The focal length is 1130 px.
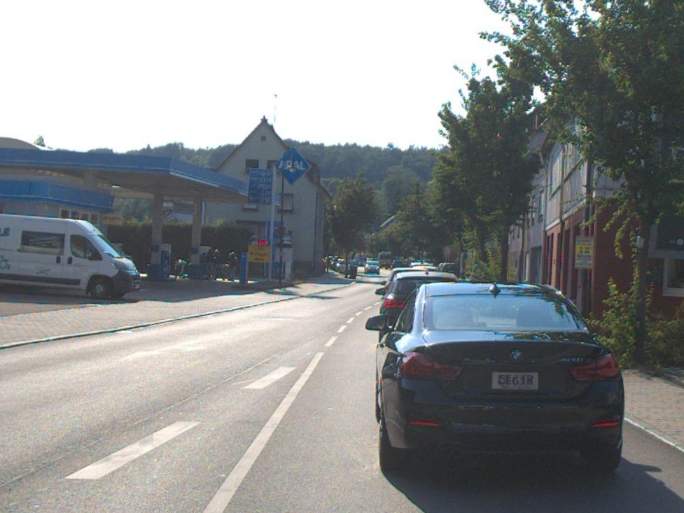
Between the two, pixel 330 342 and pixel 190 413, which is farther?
pixel 330 342

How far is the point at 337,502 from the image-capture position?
7.27 m

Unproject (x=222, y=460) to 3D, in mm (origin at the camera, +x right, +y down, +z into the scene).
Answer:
(-928, 1521, 8880)

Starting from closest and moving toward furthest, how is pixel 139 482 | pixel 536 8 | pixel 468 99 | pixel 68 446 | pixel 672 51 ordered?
1. pixel 139 482
2. pixel 68 446
3. pixel 672 51
4. pixel 536 8
5. pixel 468 99

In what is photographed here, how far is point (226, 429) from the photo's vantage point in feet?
34.7

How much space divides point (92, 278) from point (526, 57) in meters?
22.4

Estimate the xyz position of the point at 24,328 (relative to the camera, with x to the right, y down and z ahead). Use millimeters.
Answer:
(-6531, 1418, 23684)

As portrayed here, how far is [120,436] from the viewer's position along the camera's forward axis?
10.1 metres

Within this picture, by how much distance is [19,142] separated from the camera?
168 feet

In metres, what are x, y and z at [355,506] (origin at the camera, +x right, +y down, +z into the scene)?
(0.09, 1.53, 7.23)

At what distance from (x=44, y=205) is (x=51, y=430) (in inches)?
1251

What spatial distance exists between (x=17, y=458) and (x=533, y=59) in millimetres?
11884

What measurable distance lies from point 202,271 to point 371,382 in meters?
54.5

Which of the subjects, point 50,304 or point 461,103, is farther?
point 461,103

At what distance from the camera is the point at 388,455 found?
808 cm

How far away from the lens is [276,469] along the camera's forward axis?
8451mm

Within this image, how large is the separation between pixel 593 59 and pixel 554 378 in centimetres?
962

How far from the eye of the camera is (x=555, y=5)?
53.0ft

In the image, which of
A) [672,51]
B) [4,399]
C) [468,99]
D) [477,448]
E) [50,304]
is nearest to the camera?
[477,448]

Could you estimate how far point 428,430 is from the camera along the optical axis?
294 inches

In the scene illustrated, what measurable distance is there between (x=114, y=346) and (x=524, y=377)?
13.9 meters

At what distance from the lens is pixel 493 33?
60.4 ft

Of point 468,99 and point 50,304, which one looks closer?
point 50,304
